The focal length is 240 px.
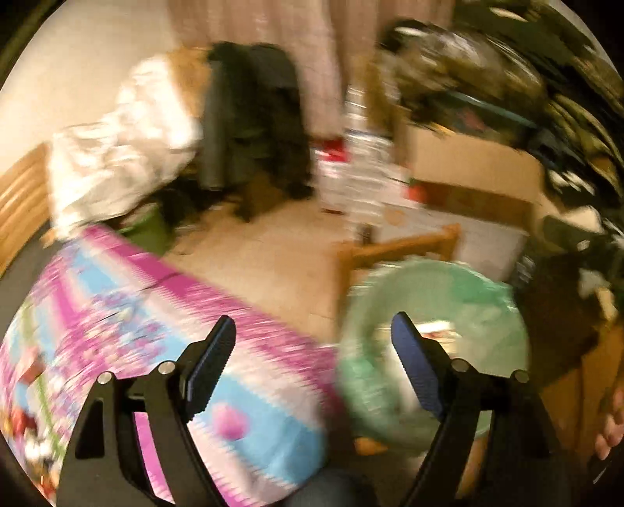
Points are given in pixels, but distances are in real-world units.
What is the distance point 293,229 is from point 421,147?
3.042 feet

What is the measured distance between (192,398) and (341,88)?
1.228 metres

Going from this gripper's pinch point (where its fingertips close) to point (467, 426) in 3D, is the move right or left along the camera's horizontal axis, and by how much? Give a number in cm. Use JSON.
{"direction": "right", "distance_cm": 4.3}

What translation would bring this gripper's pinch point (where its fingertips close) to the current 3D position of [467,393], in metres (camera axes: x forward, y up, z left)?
(-0.075, -0.008, -0.049)

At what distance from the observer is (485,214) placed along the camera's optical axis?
579 millimetres

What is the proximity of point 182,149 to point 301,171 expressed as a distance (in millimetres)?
692

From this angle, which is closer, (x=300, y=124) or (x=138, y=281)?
(x=138, y=281)

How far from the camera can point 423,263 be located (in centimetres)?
32.5

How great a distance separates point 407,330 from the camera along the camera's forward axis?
98 mm

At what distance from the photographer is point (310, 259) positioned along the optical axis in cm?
115.3

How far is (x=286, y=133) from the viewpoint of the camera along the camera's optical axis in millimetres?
1028

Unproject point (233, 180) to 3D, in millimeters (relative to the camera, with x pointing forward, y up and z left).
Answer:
(1075, 378, 392)

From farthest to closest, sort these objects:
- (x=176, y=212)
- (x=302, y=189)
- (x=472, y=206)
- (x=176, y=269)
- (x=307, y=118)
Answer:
(x=302, y=189) → (x=176, y=212) → (x=307, y=118) → (x=472, y=206) → (x=176, y=269)

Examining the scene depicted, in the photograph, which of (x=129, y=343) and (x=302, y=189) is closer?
(x=129, y=343)

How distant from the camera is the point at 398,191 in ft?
2.285

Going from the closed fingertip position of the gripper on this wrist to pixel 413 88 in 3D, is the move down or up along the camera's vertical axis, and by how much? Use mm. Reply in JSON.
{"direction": "up", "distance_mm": 448}

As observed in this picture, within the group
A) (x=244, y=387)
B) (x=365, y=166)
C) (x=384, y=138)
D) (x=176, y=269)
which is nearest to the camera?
(x=244, y=387)

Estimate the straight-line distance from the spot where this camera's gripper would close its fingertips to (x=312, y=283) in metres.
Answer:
0.911

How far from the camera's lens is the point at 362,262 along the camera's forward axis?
0.371 metres

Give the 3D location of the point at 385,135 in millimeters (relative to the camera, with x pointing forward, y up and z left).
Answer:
(789, 464, -271)

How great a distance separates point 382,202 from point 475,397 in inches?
26.29

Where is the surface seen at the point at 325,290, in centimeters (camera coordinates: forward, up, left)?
(100.7, -13.7, -4.6)

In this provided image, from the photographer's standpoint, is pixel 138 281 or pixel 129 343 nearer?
pixel 129 343

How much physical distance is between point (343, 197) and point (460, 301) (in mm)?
1042

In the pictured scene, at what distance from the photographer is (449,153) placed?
1.531ft

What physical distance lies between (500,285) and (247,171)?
1118mm

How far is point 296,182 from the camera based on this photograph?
1499 millimetres
